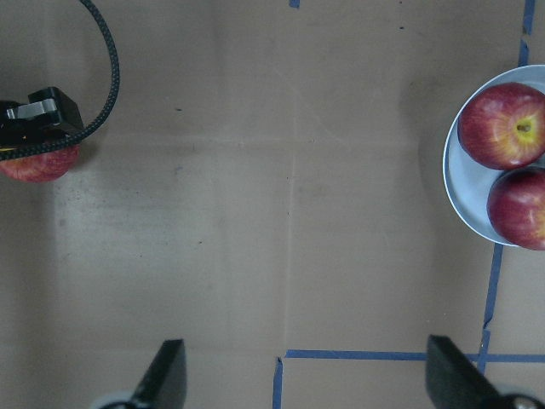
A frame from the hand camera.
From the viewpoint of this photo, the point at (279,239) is 43.3cm away.
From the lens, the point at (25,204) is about 42.0cm away.
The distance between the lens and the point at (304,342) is 45.3cm.
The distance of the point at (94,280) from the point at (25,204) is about 10.8cm.
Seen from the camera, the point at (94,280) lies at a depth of 43.5cm.
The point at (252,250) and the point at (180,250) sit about 7.8cm from each other.
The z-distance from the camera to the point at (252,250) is 43.4cm.
